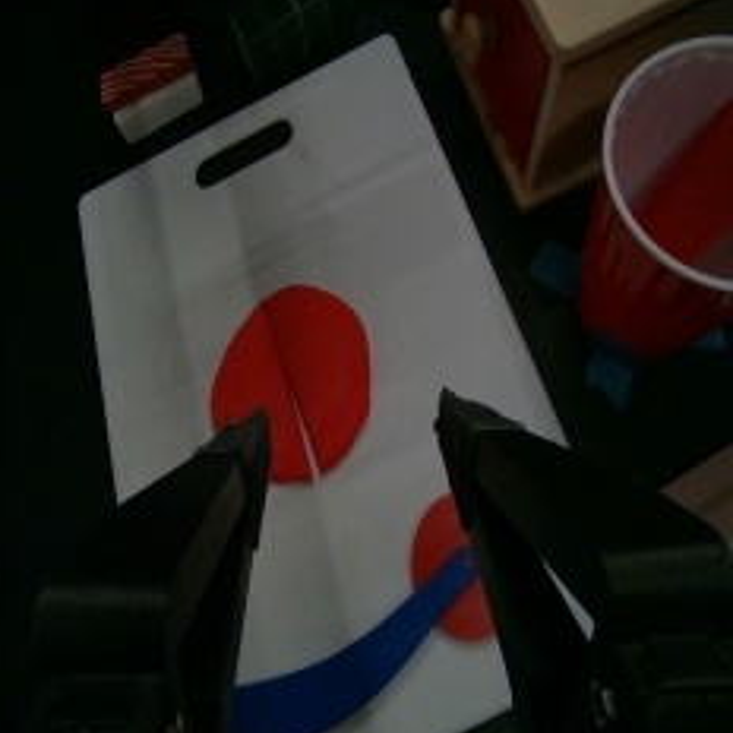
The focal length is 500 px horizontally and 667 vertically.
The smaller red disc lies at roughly 29.8 centimeters from the camera.
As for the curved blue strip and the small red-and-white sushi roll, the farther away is the small red-and-white sushi roll.
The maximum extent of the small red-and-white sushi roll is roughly 8.0 centimeters.
